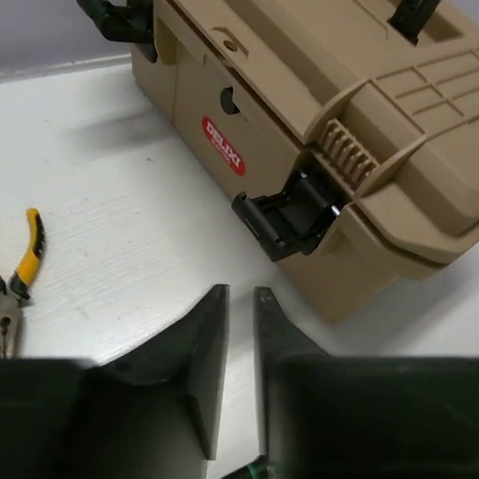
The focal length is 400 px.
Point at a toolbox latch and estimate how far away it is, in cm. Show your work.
Location: (288, 215)
Edges: (256, 237), (332, 180)
Apparent size = sqrt((332 - 256)**2 + (237 - 180)**2) = 95 px
Actual size ~ 7.0 cm
Distance from the camera = focal length * actual size / apparent size = 400 * 7.0 / 95 = 29.5 cm
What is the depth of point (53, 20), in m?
0.49
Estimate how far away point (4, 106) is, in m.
0.46
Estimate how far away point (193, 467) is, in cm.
7.8
